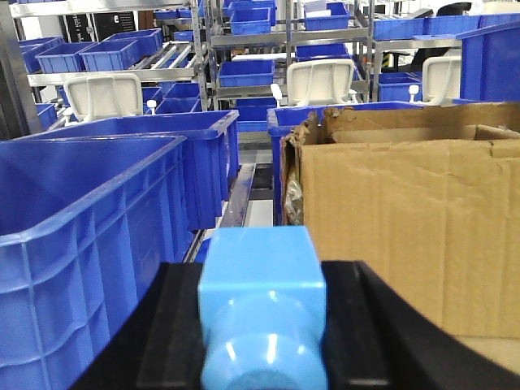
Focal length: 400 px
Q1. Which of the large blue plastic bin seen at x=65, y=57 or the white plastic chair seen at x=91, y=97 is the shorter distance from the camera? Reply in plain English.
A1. The white plastic chair, I think.

